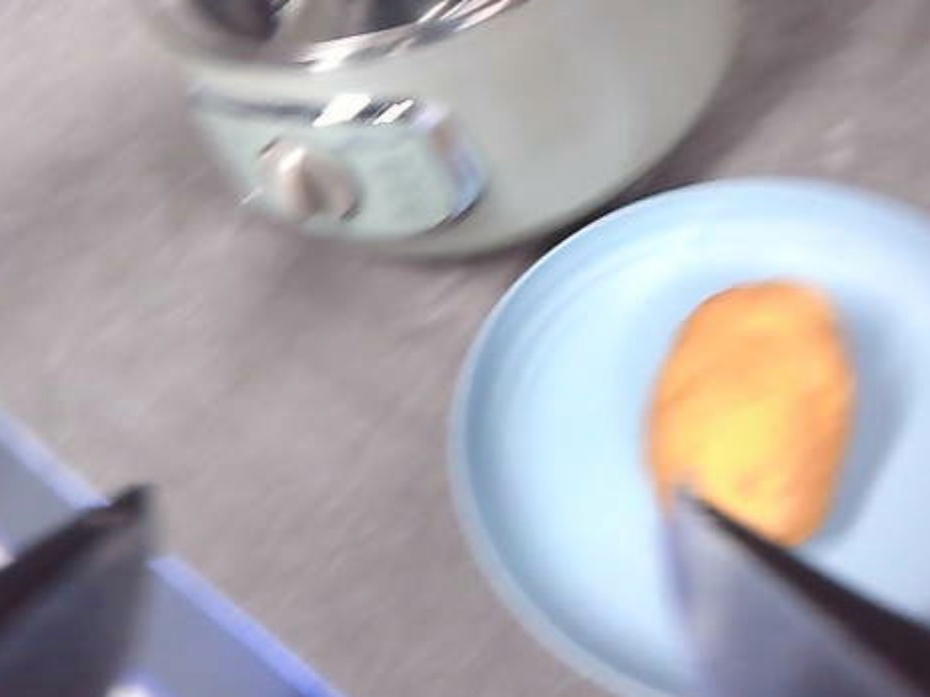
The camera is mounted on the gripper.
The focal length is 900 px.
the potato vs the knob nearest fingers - The potato.
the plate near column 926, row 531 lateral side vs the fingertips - Right.
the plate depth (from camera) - 0.291 m.
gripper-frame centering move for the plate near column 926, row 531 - 0.166 m to the right, 0.092 m down.
